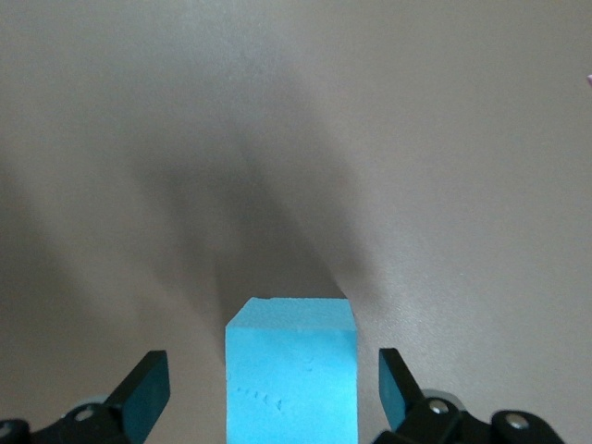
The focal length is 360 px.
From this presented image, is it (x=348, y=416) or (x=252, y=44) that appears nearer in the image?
(x=348, y=416)

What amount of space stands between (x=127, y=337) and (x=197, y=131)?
13.2 cm

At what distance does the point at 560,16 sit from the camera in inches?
7.91

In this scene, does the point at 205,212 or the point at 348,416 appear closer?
the point at 348,416

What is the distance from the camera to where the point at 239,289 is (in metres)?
0.214

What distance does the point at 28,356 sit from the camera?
22.1 centimetres

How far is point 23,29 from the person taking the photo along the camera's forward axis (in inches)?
8.59

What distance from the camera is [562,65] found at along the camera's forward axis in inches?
7.92

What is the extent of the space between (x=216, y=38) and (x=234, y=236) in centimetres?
11.9

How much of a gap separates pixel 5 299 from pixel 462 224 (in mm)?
282

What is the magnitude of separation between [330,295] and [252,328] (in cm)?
7.1

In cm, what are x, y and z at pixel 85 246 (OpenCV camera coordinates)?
(-13.1, 1.4, 21.8)

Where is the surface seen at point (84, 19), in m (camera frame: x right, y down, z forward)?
(-0.130, -0.124, 0.216)

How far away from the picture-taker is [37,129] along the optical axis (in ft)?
0.717

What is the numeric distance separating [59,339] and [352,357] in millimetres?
186

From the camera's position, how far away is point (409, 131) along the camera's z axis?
8.15 inches

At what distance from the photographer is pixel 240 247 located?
0.213 metres

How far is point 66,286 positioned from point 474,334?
247 millimetres

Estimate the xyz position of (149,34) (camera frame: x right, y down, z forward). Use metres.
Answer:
(-0.090, -0.114, 0.214)

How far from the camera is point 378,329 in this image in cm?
21.0

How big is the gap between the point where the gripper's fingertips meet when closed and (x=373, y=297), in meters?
0.073

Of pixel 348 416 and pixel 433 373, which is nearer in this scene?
pixel 348 416

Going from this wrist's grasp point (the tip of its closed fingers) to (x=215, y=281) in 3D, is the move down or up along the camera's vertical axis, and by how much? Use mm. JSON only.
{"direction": "up", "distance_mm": 25}

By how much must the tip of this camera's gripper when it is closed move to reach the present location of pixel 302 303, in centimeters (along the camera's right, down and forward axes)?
(1.3, -1.5, 3.5)

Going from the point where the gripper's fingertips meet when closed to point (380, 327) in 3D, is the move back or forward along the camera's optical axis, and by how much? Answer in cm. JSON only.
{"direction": "forward", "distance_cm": 4.6}
